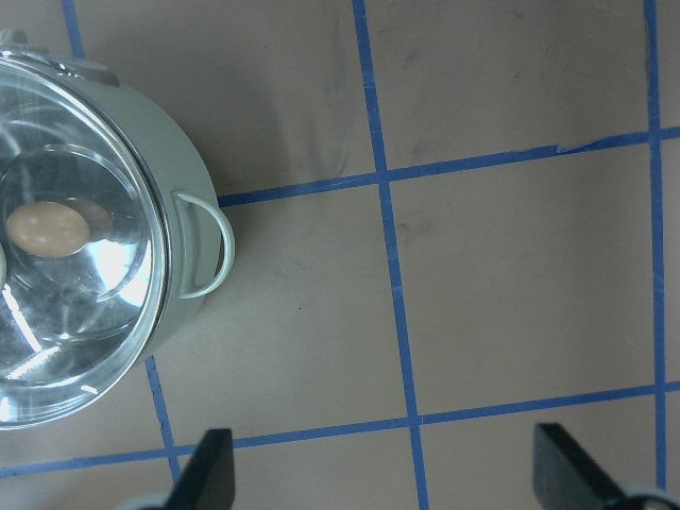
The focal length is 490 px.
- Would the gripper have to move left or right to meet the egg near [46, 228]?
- Hmm, left.
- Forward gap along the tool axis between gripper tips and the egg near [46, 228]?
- About 21.8 centimeters along the axis.
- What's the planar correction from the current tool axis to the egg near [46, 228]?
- The gripper should go 23.7 centimeters left and 5.8 centimeters up.
